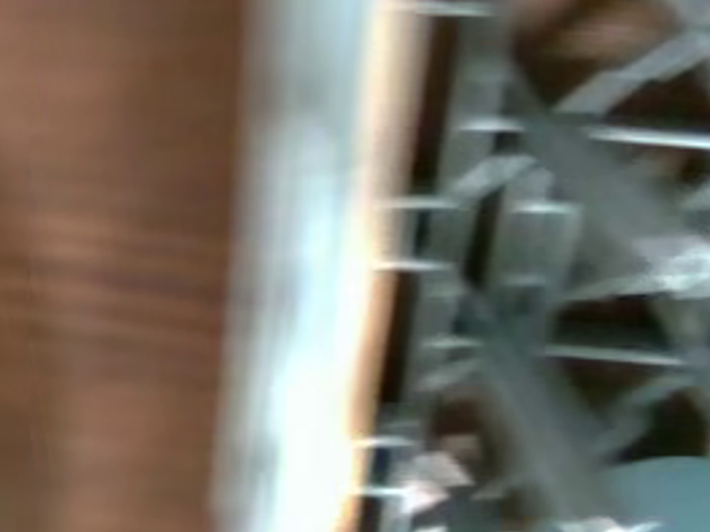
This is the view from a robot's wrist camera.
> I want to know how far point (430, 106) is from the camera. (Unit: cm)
~21.0 centimetres
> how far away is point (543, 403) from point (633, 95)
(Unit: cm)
~7.3 centimetres
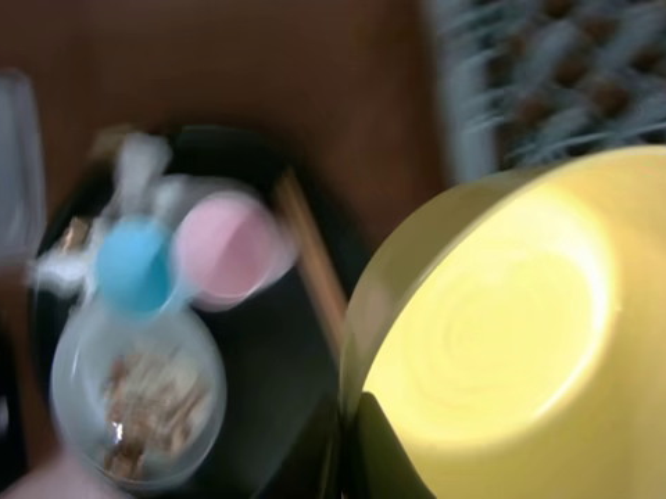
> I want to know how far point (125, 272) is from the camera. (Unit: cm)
~35.4 centimetres
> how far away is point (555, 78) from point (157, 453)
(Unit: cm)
~47.7 centimetres
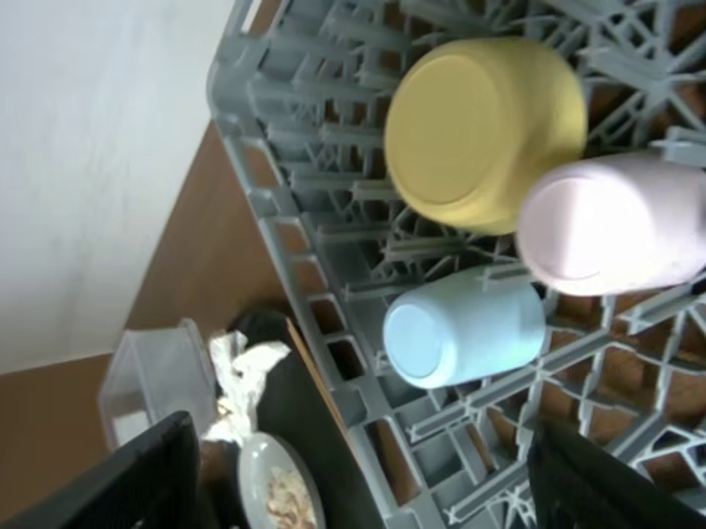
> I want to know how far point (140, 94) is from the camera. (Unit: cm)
~59.0 centimetres
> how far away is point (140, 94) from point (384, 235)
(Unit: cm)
~38.6 centimetres
